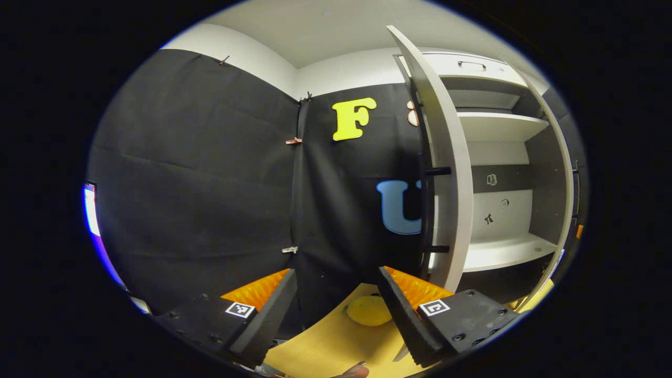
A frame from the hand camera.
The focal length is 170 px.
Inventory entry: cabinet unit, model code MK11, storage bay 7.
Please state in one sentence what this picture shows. The picture shows a wide-angle view past two gripper fingers towards a black curtained backdrop with large letters on it and an open white cabinet.
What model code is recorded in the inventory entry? MK11
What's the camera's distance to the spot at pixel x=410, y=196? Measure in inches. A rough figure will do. The spot at pixel x=410, y=196 is at a depth of 34 in.
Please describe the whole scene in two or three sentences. A fisheye view shows black fabric hung along the walls, with a yellow letter F and a blue letter U displayed on it. A white cabinet with its door open and its shelves visible stands on the right. Two dark gripper fingers with orange inner parts and printed markers extend into the foreground, above a tan surface bearing a round yellow object.
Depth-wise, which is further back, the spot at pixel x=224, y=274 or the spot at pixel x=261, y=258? Measured from the camera, the farther of the spot at pixel x=224, y=274 and the spot at pixel x=261, y=258 is the spot at pixel x=261, y=258.
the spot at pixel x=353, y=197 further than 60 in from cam nope
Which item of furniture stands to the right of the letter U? The white cabinet.
